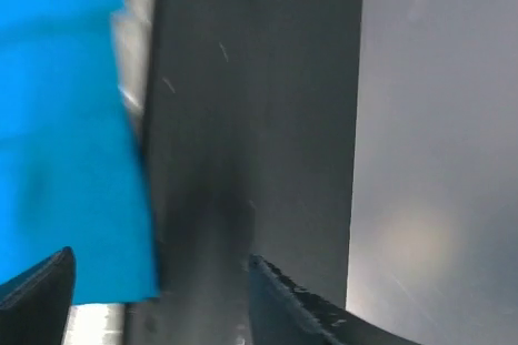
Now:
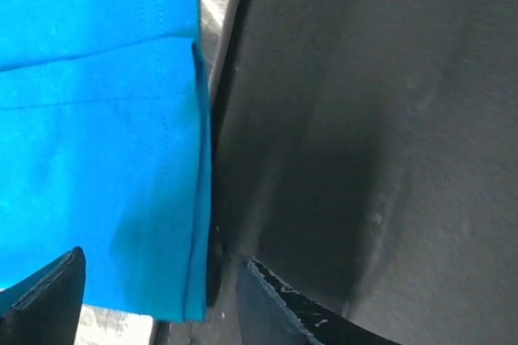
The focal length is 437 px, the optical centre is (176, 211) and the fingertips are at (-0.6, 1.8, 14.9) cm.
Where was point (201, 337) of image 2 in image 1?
[155, 314]
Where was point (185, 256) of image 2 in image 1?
[139, 251]
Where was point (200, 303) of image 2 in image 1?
[153, 284]
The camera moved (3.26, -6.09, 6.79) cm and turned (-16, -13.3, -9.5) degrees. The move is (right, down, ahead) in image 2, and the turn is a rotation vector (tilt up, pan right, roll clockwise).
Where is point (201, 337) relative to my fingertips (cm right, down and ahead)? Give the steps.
Same point in image 1: (155, 314)
Lens distortion: small
With the camera's turn undone = (155, 314) rotated by (16, 13.3, 9.5) degrees = (250, 194)
Disparity in y = 194 - 337 = -143 px
Pixels from centre = 194 - 211 = -17 px
Depth = (focal length · move down - pixels from centre · move ahead) / disparity = (437 · (-6.09) - (-17) · 6.79) / (-143) = (-2661.33 - (-115.43)) / (-143) = -2545.9 / (-143) = 17.8 cm
Right of the camera = (x - centre x) · depth / focal length = (201 - 176) · 17.8 / 437 = 1.0 cm
Down from the camera = (y - centre y) · depth / focal length = (337 - 211) · 17.8 / 437 = 5.1 cm
Offset = (right, down, depth) - fingertips = (1.0, 5.1, 17.8) - (-0.6, 1.8, 14.9) = (1.6, 3.3, 2.9) cm
Between the fingers? no
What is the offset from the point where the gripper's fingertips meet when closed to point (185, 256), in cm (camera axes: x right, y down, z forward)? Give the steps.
Same point in image 1: (139, 251)
Lens distortion: small
With the camera's turn undone = (139, 251) rotated by (16, 13.3, 9.5) degrees = (246, 130)
Disparity in y = 130 - 256 = -126 px
Pixels from centre = 130 - 211 = -81 px
Depth = (focal length · move down - pixels from centre · move ahead) / disparity = (437 · (-6.09) - (-81) · 6.79) / (-126) = (-2661.33 - (-549.99)) / (-126) = -2111.34 / (-126) = 16.8 cm
Right of the camera = (x - centre x) · depth / focal length = (185 - 176) · 16.8 / 437 = 0.3 cm
Down from the camera = (y - centre y) · depth / focal length = (256 - 211) · 16.8 / 437 = 1.7 cm
Offset = (right, down, depth) - fingertips = (0.3, 1.7, 16.8) - (-0.6, 1.8, 14.9) = (0.9, -0.1, 1.9) cm
Between the fingers? maybe
